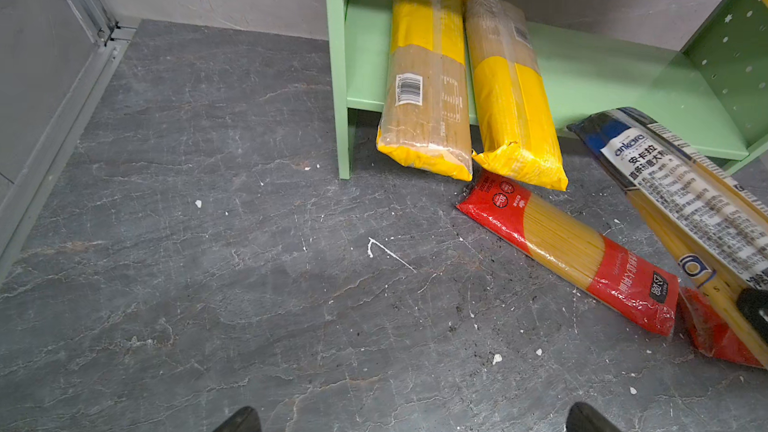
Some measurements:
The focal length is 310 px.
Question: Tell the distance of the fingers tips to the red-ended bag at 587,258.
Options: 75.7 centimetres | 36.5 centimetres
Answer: 36.5 centimetres

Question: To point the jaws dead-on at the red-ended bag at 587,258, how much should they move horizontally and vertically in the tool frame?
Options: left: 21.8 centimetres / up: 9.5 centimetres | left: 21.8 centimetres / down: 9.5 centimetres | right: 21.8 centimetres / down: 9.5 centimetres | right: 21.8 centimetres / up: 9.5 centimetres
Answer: right: 21.8 centimetres / down: 9.5 centimetres

